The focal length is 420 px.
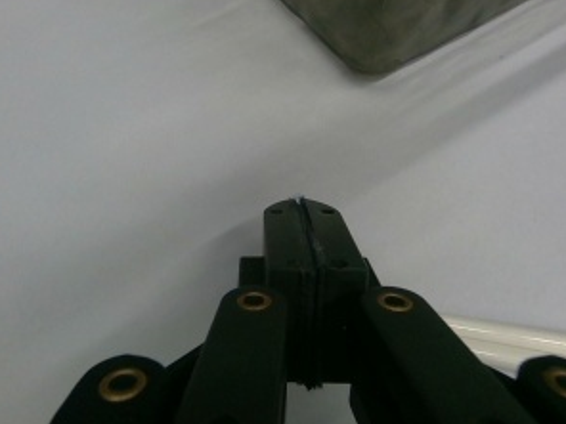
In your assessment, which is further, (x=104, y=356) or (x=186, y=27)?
(x=186, y=27)

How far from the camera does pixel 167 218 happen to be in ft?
0.419

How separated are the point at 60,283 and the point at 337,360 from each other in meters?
0.087

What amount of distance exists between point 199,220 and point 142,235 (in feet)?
0.060

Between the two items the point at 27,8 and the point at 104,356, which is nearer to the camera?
the point at 104,356

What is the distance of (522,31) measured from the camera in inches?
6.00

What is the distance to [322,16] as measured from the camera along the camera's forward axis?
142mm

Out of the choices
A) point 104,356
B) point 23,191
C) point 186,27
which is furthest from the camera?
point 186,27

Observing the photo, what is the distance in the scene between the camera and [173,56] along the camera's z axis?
0.153 meters

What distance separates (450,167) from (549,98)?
0.145 ft

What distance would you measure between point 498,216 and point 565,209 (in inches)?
0.77

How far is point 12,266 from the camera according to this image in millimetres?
123

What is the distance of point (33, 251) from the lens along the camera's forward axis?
0.125 meters

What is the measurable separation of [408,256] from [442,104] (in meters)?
0.056

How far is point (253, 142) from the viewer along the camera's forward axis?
0.137 metres

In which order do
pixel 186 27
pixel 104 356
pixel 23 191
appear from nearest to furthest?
pixel 104 356, pixel 23 191, pixel 186 27

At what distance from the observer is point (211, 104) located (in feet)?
0.473

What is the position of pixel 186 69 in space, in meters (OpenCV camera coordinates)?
(-0.036, -0.052, 0.150)

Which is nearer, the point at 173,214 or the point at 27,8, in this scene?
the point at 173,214

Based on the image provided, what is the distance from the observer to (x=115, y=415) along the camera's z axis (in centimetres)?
5.2

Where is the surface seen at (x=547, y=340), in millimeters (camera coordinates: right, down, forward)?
(69, 34, 111)

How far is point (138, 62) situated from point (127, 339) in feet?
0.330

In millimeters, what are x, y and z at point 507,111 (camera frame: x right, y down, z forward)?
(73, -33, 139)
